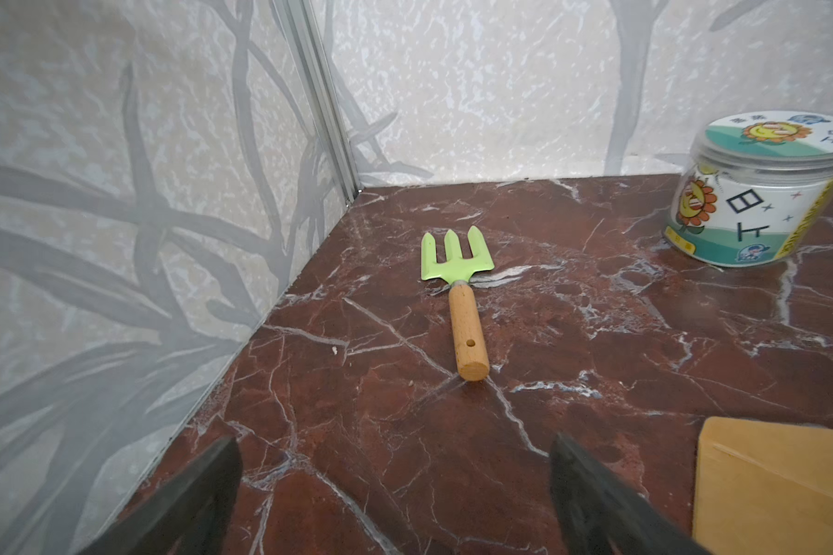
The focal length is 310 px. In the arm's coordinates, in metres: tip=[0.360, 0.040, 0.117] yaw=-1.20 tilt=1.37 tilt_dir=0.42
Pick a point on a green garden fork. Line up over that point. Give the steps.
Green garden fork: at (472, 361)
Spot straight below the gripper: (436, 553)
Error right in the picture ≈ 0.039 m
Error up in the picture ≈ 0.089 m
Picture right, in the arm's axes = (cos(yaw), sin(yaw)) = (cos(-1.20), sin(-1.20)) = (0.362, -0.932)
Picture up, in the arm's axes = (-sin(yaw), cos(yaw)) = (0.932, 0.362)
Move = error right · picture right + error up · picture up = 0.039 · (0.362, -0.932) + 0.089 · (0.932, 0.362) = (0.097, -0.004) m
Goal = tip + move = (0.360, 0.040) + (0.097, -0.004) = (0.457, 0.036) m
Distance to move = √(0.097² + (-0.004)²) = 0.097 m
Already lined up (within 0.02 m)? 0.097 ≥ 0.02, so no
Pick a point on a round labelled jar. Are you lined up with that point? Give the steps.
Round labelled jar: at (759, 183)
Spot straight below the gripper: (436, 553)
Error right in the picture ≈ 0.249 m
Error up in the picture ≈ 0.160 m
Picture right, in the arm's axes = (cos(yaw), sin(yaw)) = (cos(-1.20), sin(-1.20)) = (0.362, -0.932)
Picture up, in the arm's axes = (-sin(yaw), cos(yaw)) = (0.932, 0.362)
Move = error right · picture right + error up · picture up = 0.249 · (0.362, -0.932) + 0.160 · (0.932, 0.362) = (0.239, -0.174) m
Goal = tip + move = (0.360, 0.040) + (0.239, -0.174) = (0.599, -0.134) m
Distance to move = √(0.239² + (-0.174)²) = 0.296 m
Lined up (within 0.02 m)? 0.296 ≥ 0.02, so no
